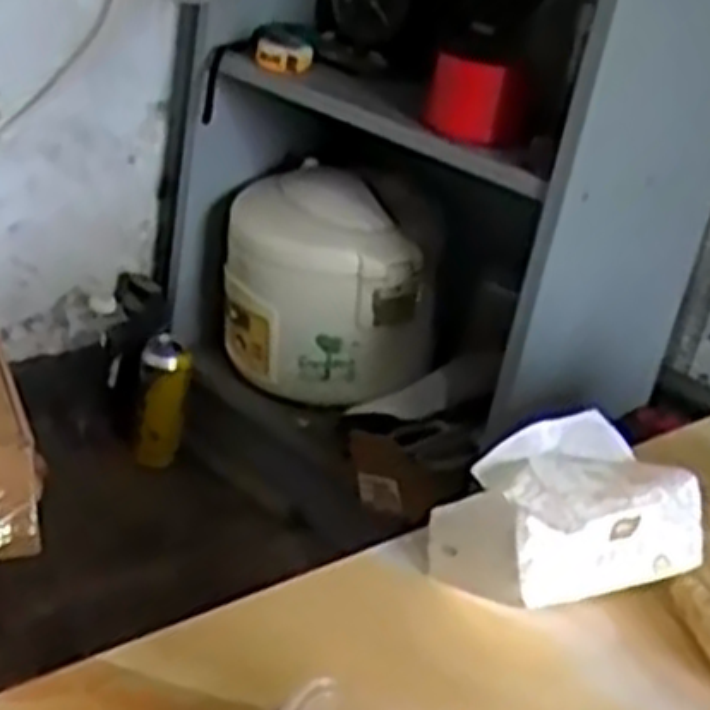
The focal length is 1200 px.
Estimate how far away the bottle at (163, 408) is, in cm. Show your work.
Opposite edges: (168, 333), (156, 468)
Real size ≈ 16.5 cm
Size in pixels = √((168 - 156)² + (468 - 333)²) = 136 px
Depth = focal length × real size / size in pixels = 1200 × 16.5 / 136 = 145.6 cm
